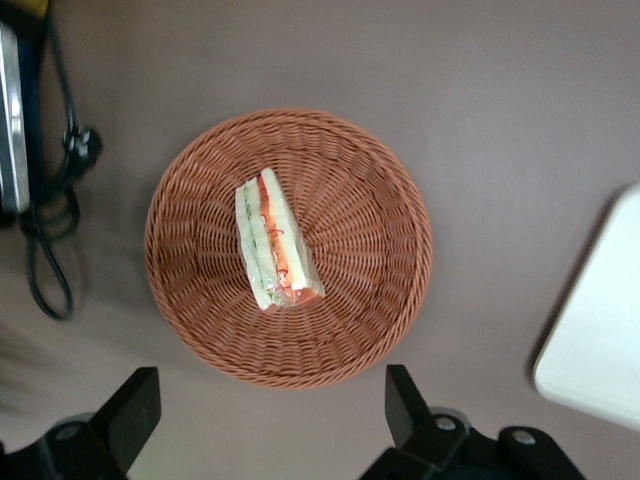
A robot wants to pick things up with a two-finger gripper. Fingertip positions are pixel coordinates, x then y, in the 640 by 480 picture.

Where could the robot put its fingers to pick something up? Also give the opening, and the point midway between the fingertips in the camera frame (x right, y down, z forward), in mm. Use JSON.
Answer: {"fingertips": [[238, 283], [310, 235]], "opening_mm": 81, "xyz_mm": [-44, 13, 352]}

